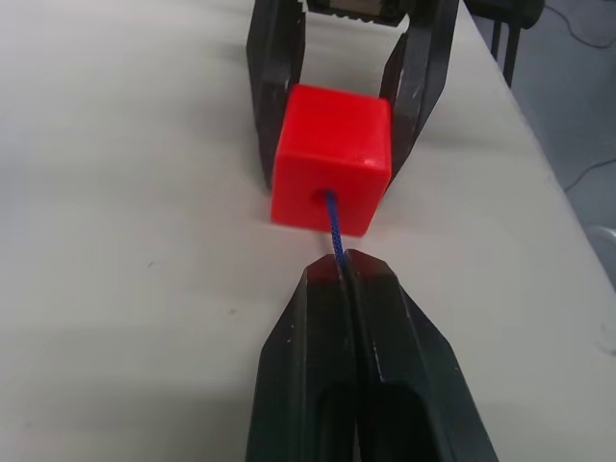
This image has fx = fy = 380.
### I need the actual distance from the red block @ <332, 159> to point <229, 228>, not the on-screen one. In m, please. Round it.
About 0.04 metres

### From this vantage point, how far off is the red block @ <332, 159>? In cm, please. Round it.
About 9 centimetres

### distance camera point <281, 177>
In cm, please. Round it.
About 10 centimetres

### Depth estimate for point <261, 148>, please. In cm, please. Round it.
About 11 centimetres

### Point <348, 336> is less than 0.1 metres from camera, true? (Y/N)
Y

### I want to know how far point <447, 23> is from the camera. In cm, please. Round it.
About 11 centimetres

